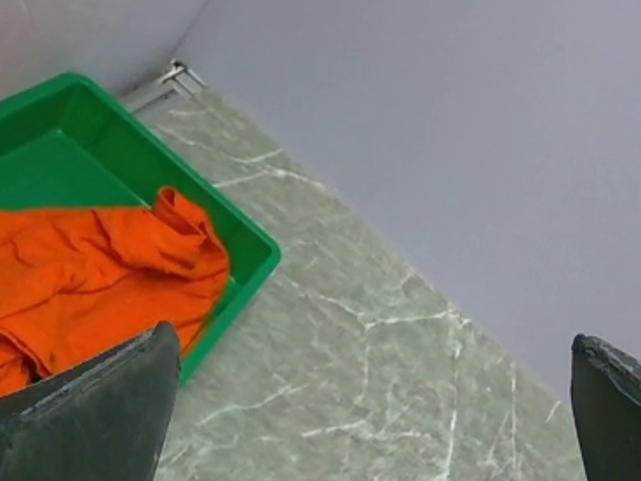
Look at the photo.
When the spot at column 344, row 168 and the spot at column 197, row 450 are compared by camera distance, the farther is the spot at column 344, row 168.
From the lens, the spot at column 345, row 213 is about 87.2 cm away.
The distance from the camera to the spot at column 396, row 345 is 77.4 cm.
The image puts the spot at column 464, row 164 at a depth of 81.1 cm.
